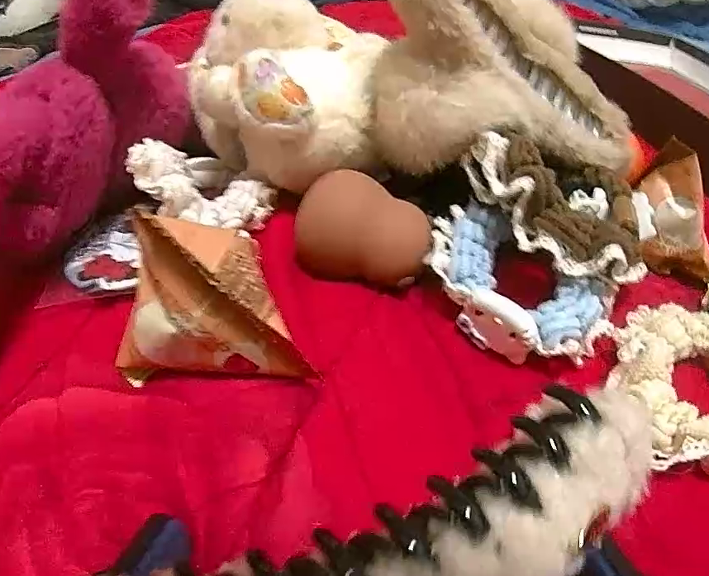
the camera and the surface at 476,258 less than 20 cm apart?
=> Yes
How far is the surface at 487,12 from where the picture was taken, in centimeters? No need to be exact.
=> 15 cm
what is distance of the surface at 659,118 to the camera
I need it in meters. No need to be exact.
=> 0.25 m
